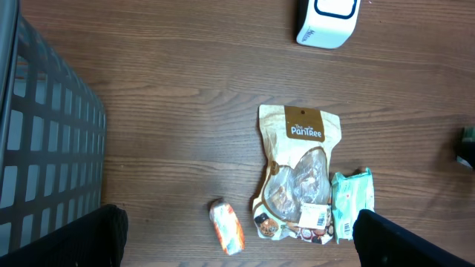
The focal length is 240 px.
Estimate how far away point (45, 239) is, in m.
0.064
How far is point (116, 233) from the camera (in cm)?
9.2
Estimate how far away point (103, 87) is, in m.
0.393
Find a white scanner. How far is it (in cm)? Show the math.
Location: (327, 15)
Opposite edges: (298, 20), (355, 25)
Apparent size = √((355 − 298)² + (25 − 20)²) = 57 px
Physical size ≈ 9.4 cm
Distance = focal length × physical size ÷ apparent size = 240 × 9.4 ÷ 57 = 39.6 cm
